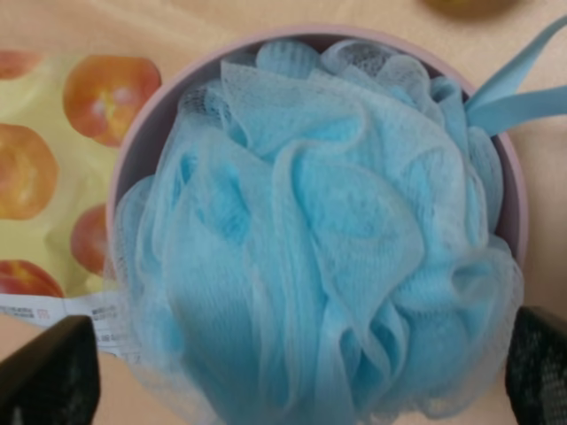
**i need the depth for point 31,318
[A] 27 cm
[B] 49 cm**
A

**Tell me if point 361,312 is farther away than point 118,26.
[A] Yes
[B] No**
B

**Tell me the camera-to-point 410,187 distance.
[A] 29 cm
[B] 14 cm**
B

